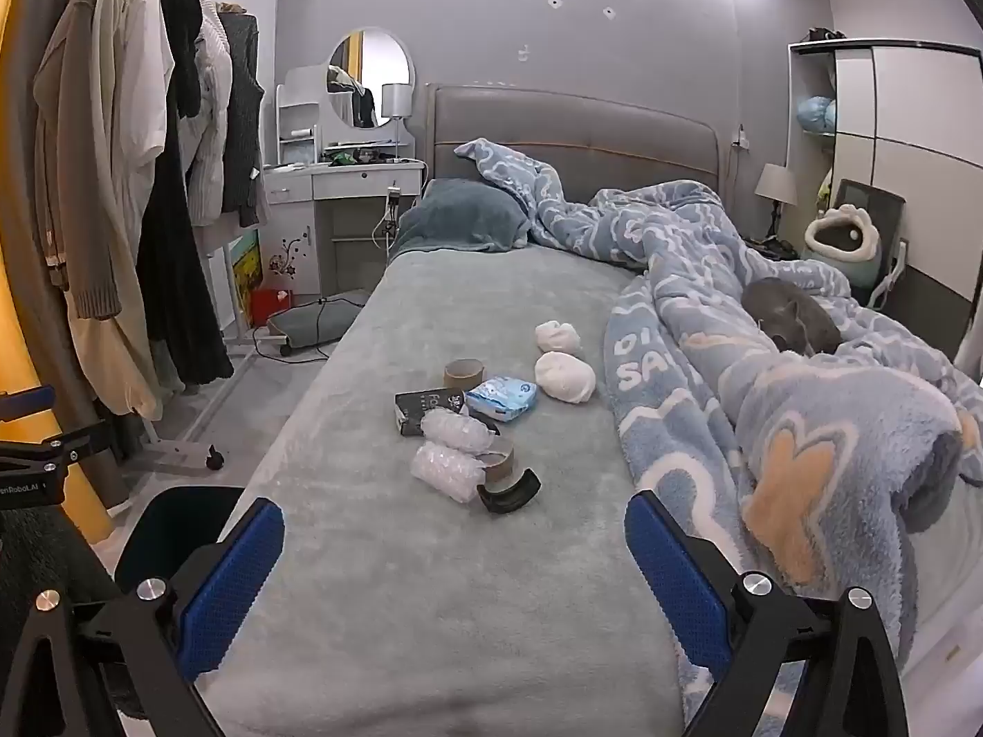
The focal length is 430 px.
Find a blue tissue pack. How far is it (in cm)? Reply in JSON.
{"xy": [500, 398], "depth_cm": 45.9}
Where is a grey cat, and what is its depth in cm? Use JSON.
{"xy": [793, 322], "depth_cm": 58.5}
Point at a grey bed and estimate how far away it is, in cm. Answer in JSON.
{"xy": [384, 600], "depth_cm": 25.1}
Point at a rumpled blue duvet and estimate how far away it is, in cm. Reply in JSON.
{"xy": [800, 448], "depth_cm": 19.2}
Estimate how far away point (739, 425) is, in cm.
29.4
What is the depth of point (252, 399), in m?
1.272
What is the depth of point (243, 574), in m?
0.081
